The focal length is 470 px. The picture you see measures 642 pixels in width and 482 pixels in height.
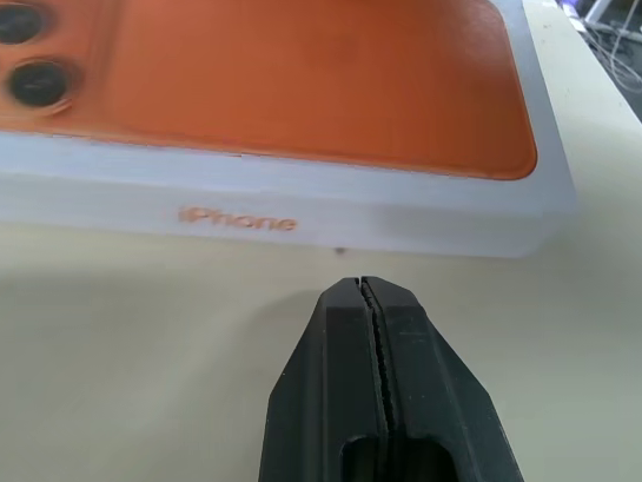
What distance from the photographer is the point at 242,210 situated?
0.10m

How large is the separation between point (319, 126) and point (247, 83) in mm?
20

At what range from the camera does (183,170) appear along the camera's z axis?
0.10 m

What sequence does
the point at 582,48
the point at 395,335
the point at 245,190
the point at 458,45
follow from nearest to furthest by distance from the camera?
the point at 395,335, the point at 245,190, the point at 458,45, the point at 582,48

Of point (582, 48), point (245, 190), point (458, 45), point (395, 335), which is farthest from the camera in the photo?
point (582, 48)

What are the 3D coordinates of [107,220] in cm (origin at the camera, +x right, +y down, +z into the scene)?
(-4.8, -0.5, 10.4)

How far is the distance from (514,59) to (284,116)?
0.08 metres

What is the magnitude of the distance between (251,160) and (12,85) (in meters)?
0.05

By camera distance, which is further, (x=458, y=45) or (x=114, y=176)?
(x=458, y=45)

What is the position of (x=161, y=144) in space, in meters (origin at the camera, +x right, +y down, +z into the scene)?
(-0.033, -0.020, 0.096)

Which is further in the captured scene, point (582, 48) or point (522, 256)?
point (582, 48)

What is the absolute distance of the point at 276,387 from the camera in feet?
0.23

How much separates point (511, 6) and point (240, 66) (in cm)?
9.7

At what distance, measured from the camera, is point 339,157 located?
0.343 feet

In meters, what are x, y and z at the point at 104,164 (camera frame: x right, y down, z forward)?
(-0.043, -0.015, 0.093)

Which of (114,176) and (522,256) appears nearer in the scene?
(114,176)

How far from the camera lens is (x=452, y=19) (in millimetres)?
140

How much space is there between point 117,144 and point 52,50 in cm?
2.8

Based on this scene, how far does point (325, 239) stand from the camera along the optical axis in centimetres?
11.5

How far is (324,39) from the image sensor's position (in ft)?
0.39

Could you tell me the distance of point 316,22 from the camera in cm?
12.2

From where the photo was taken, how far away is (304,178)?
0.10m

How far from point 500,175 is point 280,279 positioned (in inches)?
2.34
